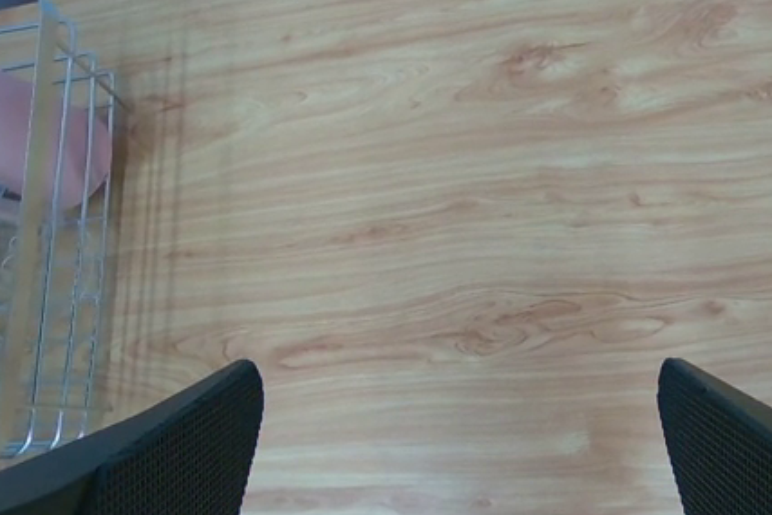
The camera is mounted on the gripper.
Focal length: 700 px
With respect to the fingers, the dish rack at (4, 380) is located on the left.
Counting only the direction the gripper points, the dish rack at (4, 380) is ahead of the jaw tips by 5 in.
